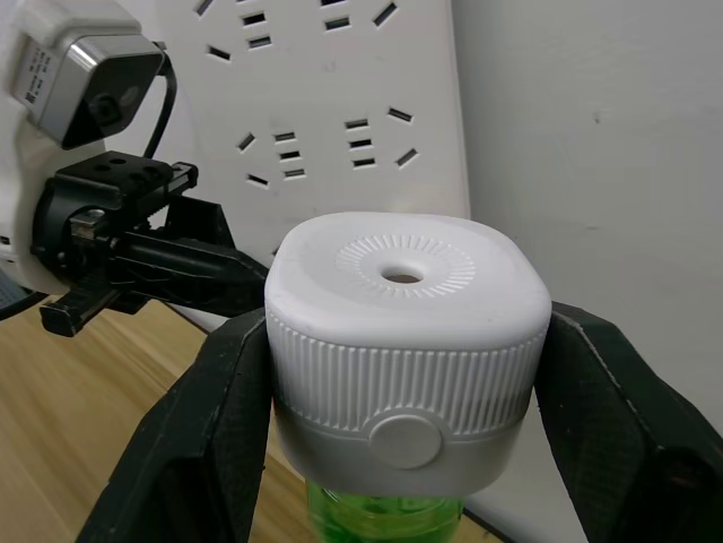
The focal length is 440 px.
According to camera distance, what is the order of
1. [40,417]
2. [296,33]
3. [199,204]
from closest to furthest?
1. [296,33]
2. [199,204]
3. [40,417]

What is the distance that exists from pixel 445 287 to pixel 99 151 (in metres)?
0.166

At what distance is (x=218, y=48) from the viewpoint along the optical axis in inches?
5.02

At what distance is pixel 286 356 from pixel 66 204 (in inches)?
4.96

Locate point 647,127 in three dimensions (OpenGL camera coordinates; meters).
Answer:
(0.098, 0.048, -0.149)

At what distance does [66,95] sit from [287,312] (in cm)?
11.8

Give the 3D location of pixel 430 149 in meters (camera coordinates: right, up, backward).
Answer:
(0.021, 0.036, -0.134)

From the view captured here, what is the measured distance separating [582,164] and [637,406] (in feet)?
0.424

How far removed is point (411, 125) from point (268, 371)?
0.083m

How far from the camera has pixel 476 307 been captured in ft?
0.257

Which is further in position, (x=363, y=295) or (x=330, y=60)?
(x=330, y=60)

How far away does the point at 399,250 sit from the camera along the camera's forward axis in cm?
10.4

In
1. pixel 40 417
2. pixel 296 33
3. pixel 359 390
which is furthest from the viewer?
pixel 40 417

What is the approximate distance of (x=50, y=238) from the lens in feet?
0.516

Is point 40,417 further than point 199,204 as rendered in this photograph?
Yes

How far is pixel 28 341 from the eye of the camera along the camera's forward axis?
492 millimetres

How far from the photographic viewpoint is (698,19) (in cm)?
12.7

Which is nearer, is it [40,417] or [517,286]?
[517,286]

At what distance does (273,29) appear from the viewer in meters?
0.119

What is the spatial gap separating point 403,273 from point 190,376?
0.050 m

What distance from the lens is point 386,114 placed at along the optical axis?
5.06 inches

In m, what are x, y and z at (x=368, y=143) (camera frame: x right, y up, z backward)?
(0.002, 0.038, -0.134)

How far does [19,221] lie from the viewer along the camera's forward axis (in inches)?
6.01
